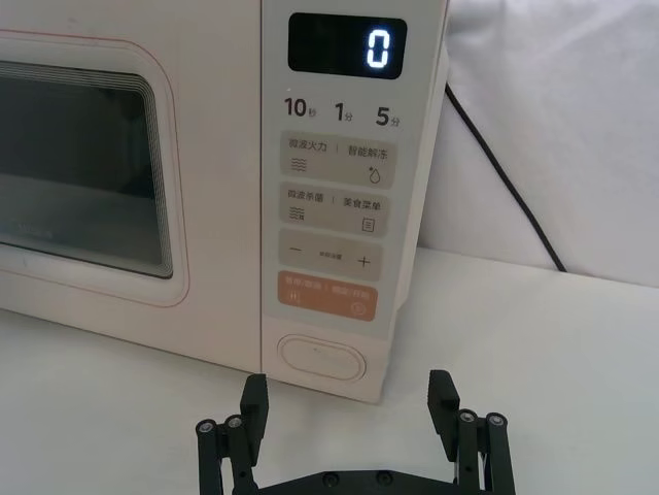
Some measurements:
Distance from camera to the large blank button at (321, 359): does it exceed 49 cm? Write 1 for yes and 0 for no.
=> 0
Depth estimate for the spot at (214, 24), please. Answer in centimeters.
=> About 18.6 cm
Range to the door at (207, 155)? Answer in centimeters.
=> About 21.5 cm
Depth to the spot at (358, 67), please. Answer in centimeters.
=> About 17.7 cm
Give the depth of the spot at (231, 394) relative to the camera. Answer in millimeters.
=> About 273 mm
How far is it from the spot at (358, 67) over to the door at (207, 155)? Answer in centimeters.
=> About 9.1 cm
